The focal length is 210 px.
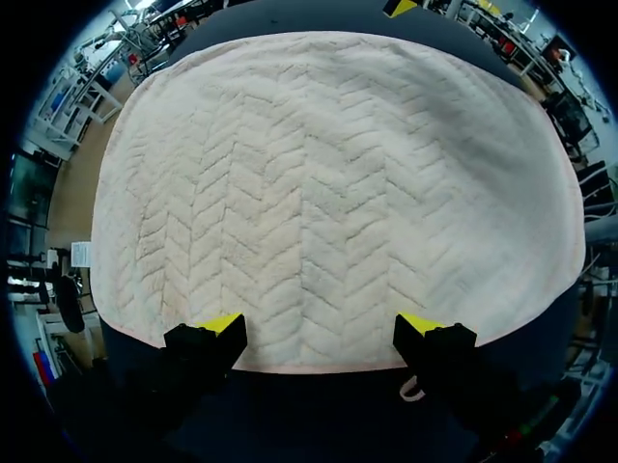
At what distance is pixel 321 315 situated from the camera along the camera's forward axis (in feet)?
0.366

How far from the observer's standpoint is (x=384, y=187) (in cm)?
12.1

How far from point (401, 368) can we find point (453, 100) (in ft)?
0.774

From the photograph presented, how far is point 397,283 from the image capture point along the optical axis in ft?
0.372

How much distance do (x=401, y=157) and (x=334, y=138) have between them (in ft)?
0.155

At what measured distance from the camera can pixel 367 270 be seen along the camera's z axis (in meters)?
0.115

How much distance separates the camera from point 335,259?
0.116 m

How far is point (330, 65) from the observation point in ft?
0.431

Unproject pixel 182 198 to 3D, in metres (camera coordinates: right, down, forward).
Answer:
(-0.098, -0.030, 0.123)

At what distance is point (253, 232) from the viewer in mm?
119

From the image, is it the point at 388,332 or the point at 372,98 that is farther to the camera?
the point at 372,98

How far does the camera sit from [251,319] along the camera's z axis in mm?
112

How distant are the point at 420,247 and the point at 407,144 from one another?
74mm

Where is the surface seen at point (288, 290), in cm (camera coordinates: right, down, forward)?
(-1.7, 3.0, 11.4)

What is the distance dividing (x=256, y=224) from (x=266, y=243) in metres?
0.013

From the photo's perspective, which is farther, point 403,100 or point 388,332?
point 403,100

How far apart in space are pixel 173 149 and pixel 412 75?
0.228 metres

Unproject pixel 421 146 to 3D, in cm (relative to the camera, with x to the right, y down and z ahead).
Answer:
(7.6, -6.8, 12.5)

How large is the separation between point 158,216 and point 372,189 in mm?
156

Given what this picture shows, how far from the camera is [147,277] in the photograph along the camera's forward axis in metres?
0.115
